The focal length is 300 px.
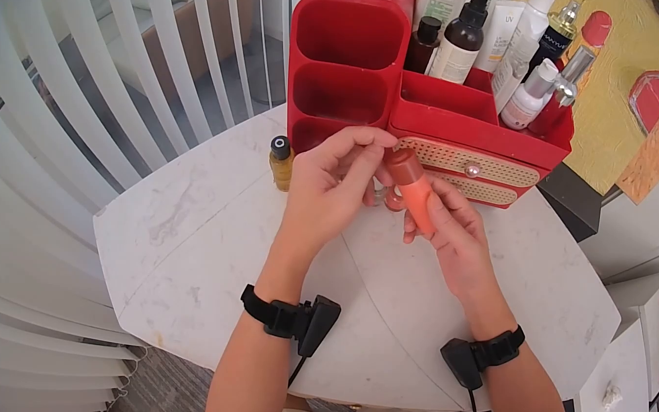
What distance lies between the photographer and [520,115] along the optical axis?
289mm

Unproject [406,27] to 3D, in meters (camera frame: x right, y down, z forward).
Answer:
(0.070, -0.181, 0.255)

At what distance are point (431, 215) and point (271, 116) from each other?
322 mm

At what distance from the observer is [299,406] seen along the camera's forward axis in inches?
18.43

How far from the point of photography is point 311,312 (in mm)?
306

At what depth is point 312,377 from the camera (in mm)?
322

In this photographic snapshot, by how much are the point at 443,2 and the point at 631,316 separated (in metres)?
1.08

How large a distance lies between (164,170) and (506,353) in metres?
0.55

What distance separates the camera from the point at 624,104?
44.7 cm

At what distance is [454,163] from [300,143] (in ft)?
0.65

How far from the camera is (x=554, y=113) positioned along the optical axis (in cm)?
29.1

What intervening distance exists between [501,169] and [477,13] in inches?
7.41

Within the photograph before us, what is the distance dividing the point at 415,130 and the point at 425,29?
11.3 cm

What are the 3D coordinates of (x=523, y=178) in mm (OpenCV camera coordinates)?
(242, -37, 320)

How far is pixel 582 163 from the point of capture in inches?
22.88

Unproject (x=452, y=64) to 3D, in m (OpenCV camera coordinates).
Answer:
(0.125, -0.152, 0.272)

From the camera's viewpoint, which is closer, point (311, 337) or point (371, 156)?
point (371, 156)

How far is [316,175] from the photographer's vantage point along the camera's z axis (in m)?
0.27

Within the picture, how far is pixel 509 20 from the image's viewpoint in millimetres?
245
